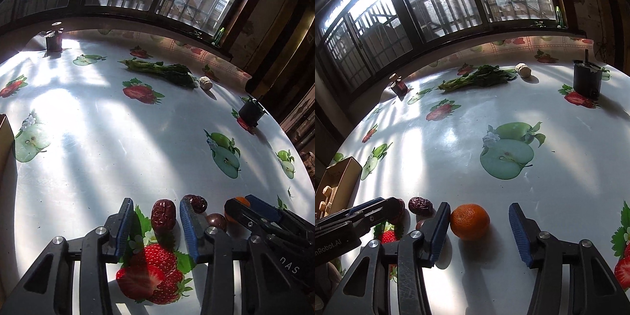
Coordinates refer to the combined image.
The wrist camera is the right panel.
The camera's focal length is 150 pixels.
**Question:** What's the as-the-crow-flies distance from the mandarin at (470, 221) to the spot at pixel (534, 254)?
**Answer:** The vector from the mandarin at (470, 221) to the spot at pixel (534, 254) has a length of 2.1 inches.

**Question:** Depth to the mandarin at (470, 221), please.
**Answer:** From where the picture was taken, the mandarin at (470, 221) is about 4.0 inches away.

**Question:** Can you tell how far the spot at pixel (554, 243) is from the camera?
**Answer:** Relative to the camera, the spot at pixel (554, 243) sits at a depth of 2.4 inches.

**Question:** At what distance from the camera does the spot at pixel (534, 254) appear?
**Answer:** The depth of the spot at pixel (534, 254) is 2.3 inches.

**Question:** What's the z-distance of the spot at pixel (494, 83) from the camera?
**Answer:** The range from the camera to the spot at pixel (494, 83) is 11.6 inches.

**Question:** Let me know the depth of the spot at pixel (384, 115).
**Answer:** The spot at pixel (384, 115) sits 17.2 inches from the camera.

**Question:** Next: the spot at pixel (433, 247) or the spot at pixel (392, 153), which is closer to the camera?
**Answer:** Between the spot at pixel (433, 247) and the spot at pixel (392, 153), the one closer to the camera is the spot at pixel (433, 247).

